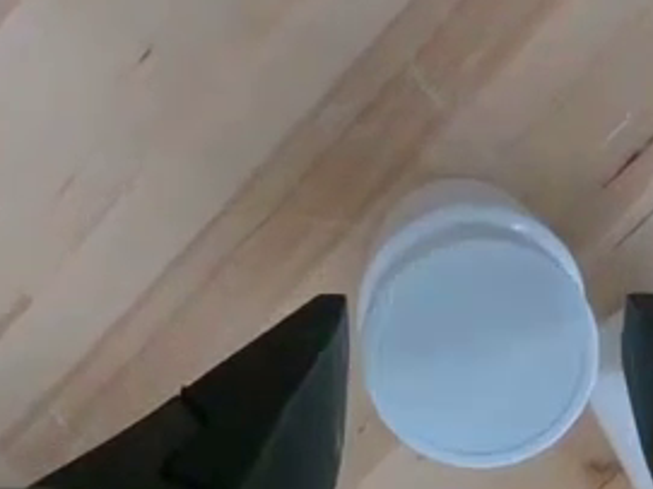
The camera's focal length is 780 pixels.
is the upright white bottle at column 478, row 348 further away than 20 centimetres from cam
no
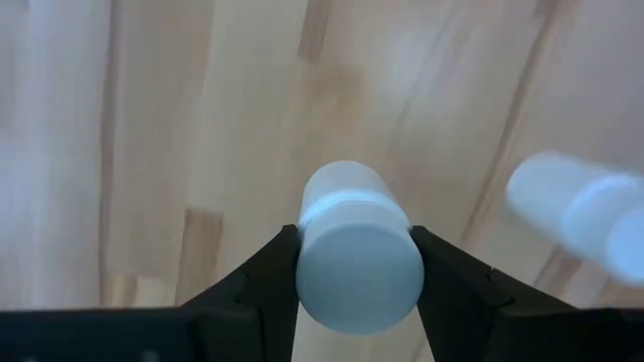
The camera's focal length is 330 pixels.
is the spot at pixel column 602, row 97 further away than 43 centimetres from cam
no
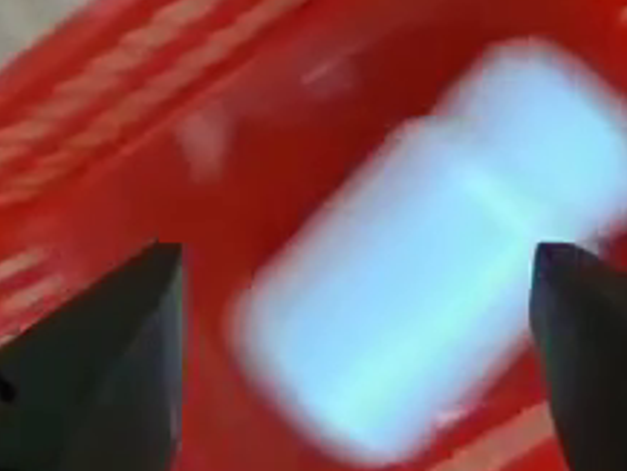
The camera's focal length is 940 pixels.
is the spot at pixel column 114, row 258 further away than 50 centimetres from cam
no
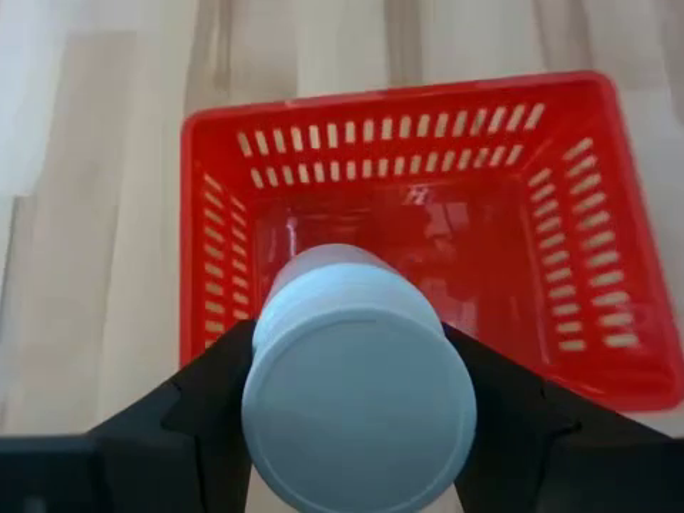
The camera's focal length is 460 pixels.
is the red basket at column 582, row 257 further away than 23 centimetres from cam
no
